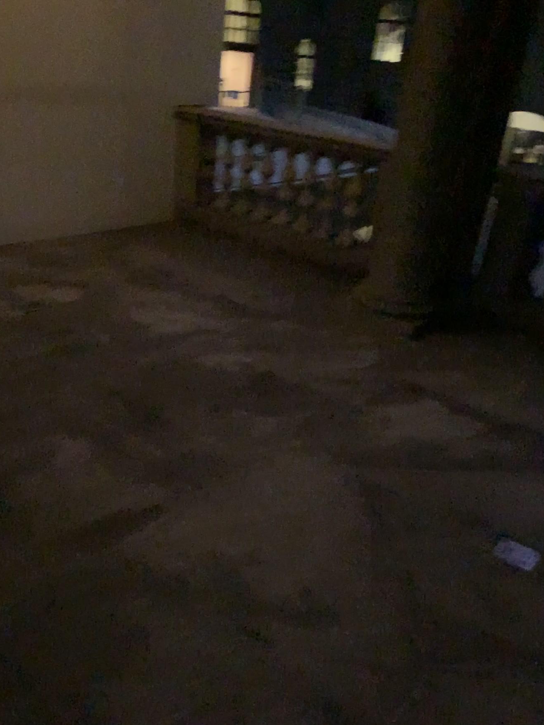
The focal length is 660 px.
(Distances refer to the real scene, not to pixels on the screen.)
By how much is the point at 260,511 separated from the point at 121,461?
1.94 ft

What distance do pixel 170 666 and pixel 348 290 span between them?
3.39 meters

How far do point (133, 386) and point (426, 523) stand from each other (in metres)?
1.49

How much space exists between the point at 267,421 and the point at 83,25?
355cm

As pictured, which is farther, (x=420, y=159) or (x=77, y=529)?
(x=420, y=159)

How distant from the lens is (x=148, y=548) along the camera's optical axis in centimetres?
215

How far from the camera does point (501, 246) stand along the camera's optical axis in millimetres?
4501

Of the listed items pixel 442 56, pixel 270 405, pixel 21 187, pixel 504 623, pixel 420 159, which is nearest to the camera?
pixel 504 623

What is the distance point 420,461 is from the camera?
283 cm

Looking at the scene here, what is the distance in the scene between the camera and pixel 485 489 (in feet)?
8.85

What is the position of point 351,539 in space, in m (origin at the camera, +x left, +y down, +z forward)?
(-0.28, 0.62, 2.32)

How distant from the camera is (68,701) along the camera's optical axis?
63.8 inches

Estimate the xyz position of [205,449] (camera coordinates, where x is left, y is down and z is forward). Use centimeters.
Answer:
(28, 36, 273)

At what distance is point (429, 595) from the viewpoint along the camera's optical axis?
2.11 meters

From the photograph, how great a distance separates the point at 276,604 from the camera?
1994mm

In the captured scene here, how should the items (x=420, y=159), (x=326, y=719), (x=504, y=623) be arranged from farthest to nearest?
(x=420, y=159) > (x=504, y=623) > (x=326, y=719)

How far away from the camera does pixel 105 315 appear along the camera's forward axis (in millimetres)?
3891

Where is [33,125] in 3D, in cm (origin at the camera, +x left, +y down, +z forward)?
(171, -171, 473)

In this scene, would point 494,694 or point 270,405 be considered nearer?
point 494,694

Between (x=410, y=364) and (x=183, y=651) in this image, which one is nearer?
(x=183, y=651)

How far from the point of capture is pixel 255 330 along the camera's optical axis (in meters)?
3.94

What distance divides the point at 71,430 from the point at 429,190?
98.4 inches

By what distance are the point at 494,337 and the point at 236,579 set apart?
2.83 metres
